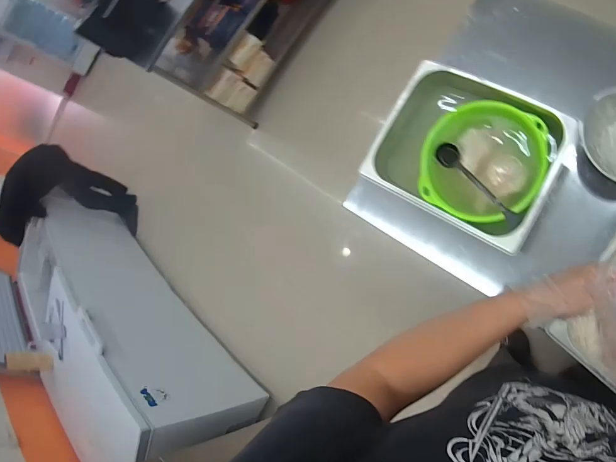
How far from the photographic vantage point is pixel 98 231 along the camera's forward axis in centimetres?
265.0

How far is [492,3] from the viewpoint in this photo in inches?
30.77

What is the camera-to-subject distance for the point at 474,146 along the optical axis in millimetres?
659

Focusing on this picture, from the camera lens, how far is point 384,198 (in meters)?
0.844

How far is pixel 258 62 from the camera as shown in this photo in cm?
209.1

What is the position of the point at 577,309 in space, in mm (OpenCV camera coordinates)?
(356, 112, 421)

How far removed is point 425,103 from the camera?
716 millimetres

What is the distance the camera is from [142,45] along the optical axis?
160.1cm

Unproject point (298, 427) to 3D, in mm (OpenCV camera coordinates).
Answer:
(-19, 180, 329)

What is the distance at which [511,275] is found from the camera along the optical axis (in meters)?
0.666

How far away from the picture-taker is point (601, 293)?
0.400 meters
